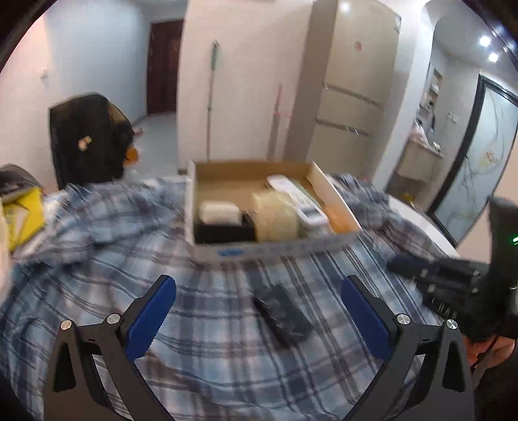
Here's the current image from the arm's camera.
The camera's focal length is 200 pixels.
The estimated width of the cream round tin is 51 millimeters.
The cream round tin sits 220 millimeters from the camera.
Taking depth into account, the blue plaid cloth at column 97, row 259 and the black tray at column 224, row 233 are 175 millimeters apart.
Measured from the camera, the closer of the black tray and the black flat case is the black flat case.
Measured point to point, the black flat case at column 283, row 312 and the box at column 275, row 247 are 78 millimeters apart.
